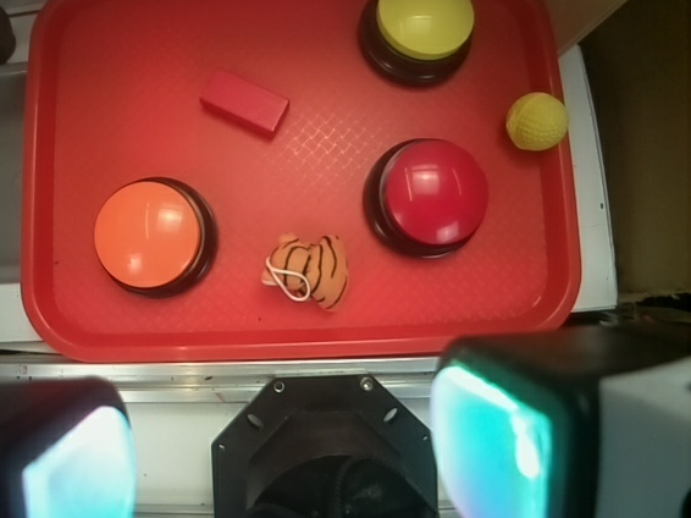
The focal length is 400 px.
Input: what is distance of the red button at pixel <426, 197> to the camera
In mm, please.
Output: Somewhere near 267 millimetres.
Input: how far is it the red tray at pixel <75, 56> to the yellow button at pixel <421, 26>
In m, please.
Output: Roughly 0.262 metres.
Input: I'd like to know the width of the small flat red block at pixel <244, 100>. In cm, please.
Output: Somewhere near 3.1 centimetres.
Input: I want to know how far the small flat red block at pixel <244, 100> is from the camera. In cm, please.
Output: The camera is 29.0 centimetres from the small flat red block at pixel <244, 100>.
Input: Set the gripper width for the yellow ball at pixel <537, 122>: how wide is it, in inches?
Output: It measures about 1.7 inches.
